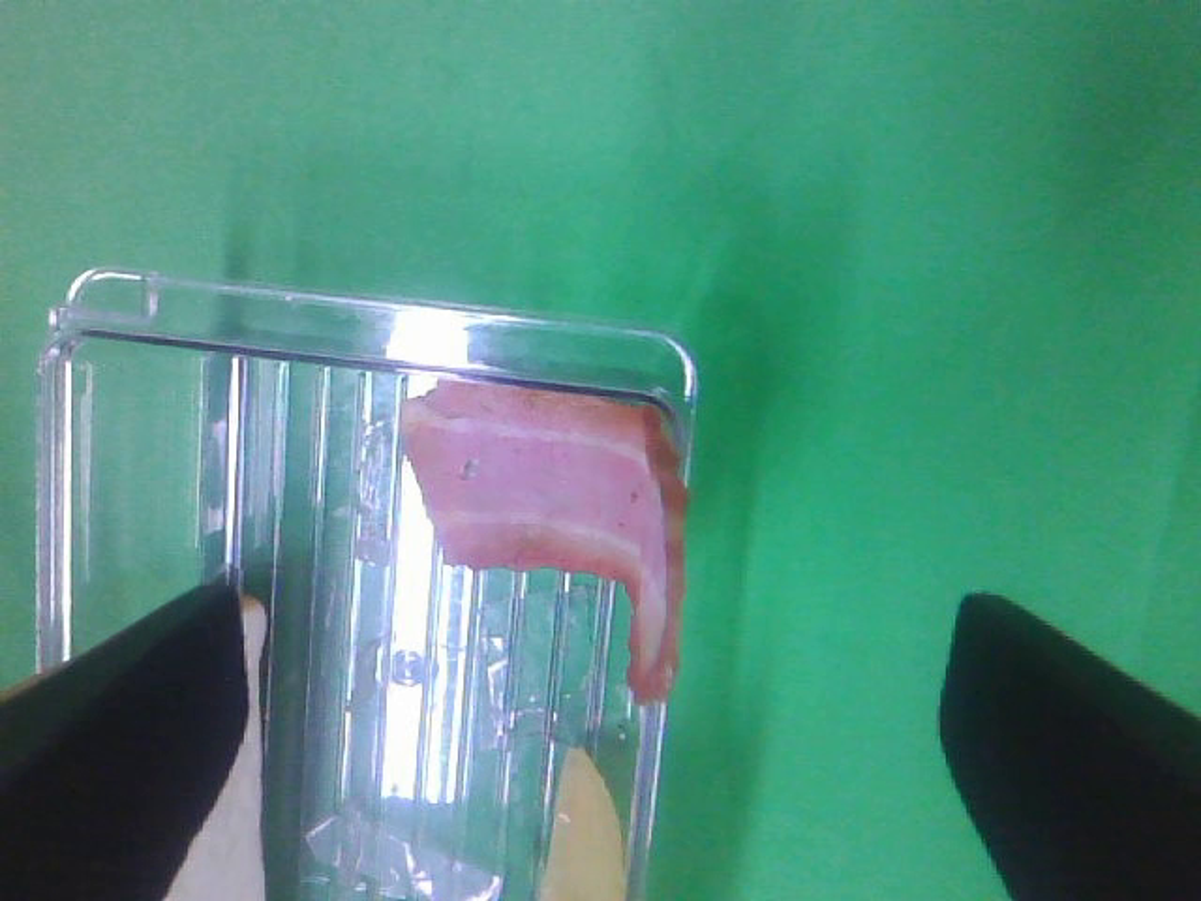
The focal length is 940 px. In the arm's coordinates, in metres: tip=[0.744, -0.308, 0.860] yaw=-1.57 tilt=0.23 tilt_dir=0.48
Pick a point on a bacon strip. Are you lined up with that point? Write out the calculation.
Bacon strip: at (535, 479)
Spot straight below the gripper: (635, 497)
Offset right in the image ≈ -0.023 m
Offset up in the image ≈ 0.001 m
Image right, in the arm's axes = (cos(yaw), sin(yaw)) = (cos(-1.57), sin(-1.57)) = (0.001, -1.000)
Image up, in the arm's axes = (-sin(yaw), cos(yaw)) = (1.000, 0.001)
Move = offset right * image right + offset up * image up = -0.023 * (0.001, -1.000) + 0.001 * (1.000, 0.001) = (0.001, 0.023) m
Goal = tip + move = (0.744, -0.308) + (0.001, 0.023) = (0.745, -0.285) m
Distance to move = sqrt(0.001^2 + 0.023^2) = 0.023 m
Lined up (within 0.02 m)? 0.023 >= 0.02, so no
